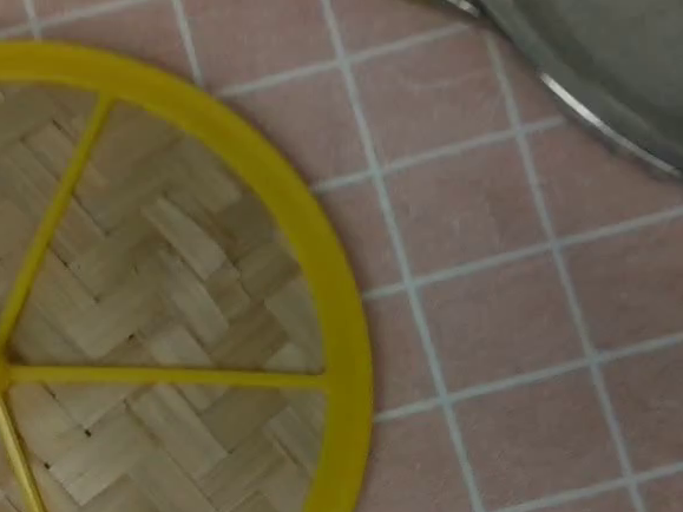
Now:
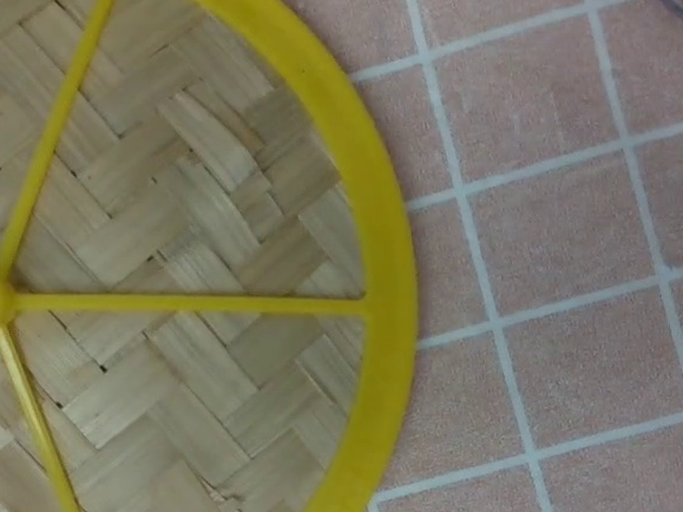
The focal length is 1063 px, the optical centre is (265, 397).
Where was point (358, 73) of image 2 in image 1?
[317, 184]
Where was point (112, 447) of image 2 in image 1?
[94, 505]
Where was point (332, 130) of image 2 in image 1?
[295, 226]
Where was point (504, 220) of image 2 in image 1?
[449, 309]
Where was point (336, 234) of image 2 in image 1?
[299, 316]
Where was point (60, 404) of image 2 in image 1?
[48, 464]
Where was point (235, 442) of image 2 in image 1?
[207, 502]
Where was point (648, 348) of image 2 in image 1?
[582, 422]
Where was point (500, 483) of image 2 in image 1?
out of view
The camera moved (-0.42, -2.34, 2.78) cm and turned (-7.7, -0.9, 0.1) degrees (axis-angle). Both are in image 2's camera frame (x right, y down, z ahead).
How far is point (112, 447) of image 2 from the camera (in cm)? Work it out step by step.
In image 1: (94, 505)
Lens distortion: small
Corrected for the turn = (94, 505) rotated by (7.7, 0.9, -0.1) degrees = (112, 362)
Shift in y = 362 - 447 = -85 px
Pixels from centre = 362 - 397 = -35 px
Depth = (focal length × move down - pixels from centre × move ahead) / shift = (1063 × (-2.34) - (-35) × 2.78) / (-85) = (-2487.42 - (-97.3)) / (-85) = -2390.12 / (-85) = 28.1 cm
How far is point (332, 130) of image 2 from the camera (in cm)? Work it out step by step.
In image 1: (295, 226)
Lens distortion: small
Corrected for the turn = (295, 226) rotated by (7.7, 0.9, -0.1) degrees = (313, 75)
Shift in y = 75 - 130 = -55 px
Pixels from centre = 75 - 397 = -322 px
Depth = (focal length × move down - pixels from centre × move ahead) / shift = (1063 × (-2.34) - (-322) × 2.78) / (-55) = (-2487.42 - (-895.16)) / (-55) = -1592.26 / (-55) = 29.0 cm
